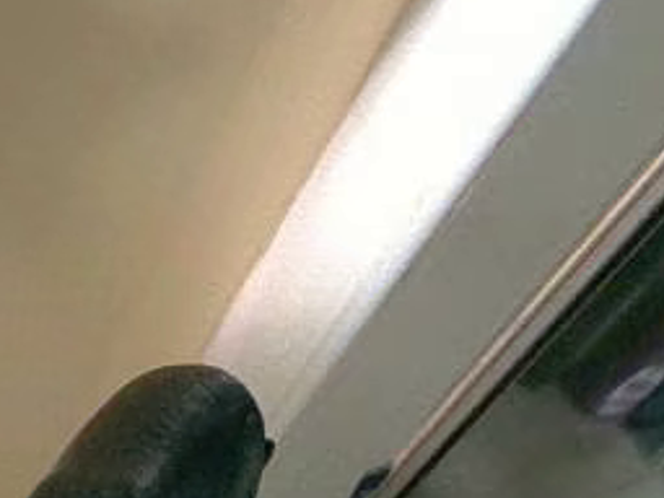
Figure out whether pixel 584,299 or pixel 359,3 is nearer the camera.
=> Pixel 359,3.
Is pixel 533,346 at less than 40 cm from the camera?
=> No.
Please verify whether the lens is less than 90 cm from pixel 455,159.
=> Yes.
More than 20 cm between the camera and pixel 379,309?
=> Yes.
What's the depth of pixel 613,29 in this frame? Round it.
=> Approximately 43 cm.
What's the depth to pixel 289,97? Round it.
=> Approximately 48 cm.
